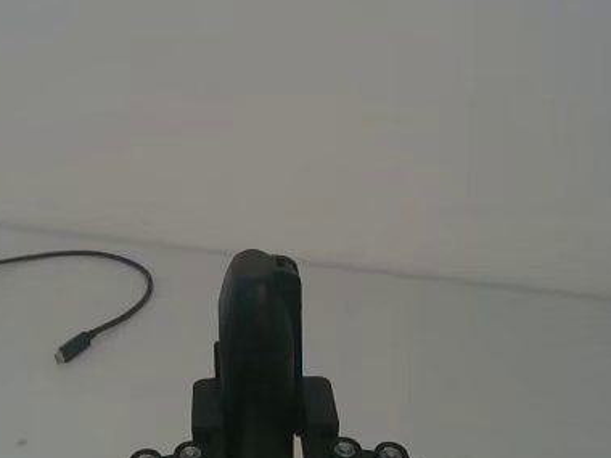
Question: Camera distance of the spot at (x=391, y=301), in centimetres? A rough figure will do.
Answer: roughly 53 centimetres

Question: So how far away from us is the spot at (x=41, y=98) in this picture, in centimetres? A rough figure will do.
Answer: roughly 63 centimetres

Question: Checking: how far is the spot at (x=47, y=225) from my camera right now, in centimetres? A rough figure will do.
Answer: roughly 69 centimetres

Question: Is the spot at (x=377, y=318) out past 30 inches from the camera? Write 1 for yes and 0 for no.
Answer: 0

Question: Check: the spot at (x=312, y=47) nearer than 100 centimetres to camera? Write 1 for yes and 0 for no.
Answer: 1

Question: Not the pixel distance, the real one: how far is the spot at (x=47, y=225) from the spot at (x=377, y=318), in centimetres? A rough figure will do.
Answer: roughly 40 centimetres

